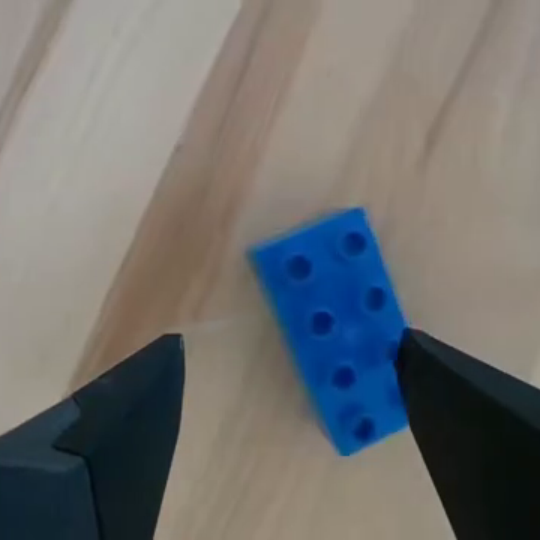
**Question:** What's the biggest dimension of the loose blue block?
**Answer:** 65 mm

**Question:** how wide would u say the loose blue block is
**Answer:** 33 mm

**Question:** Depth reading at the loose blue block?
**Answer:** 135 mm

